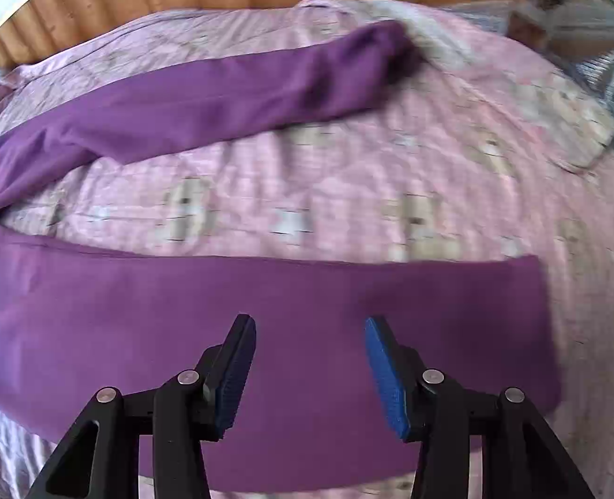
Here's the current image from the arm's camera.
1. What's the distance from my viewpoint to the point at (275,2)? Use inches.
12.6 inches
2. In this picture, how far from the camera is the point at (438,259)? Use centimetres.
16.7 centimetres
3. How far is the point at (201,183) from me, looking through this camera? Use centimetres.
19.5 centimetres
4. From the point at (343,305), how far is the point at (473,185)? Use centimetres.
13.4 centimetres
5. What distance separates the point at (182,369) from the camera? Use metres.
0.149 metres
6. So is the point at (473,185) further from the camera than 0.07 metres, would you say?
yep
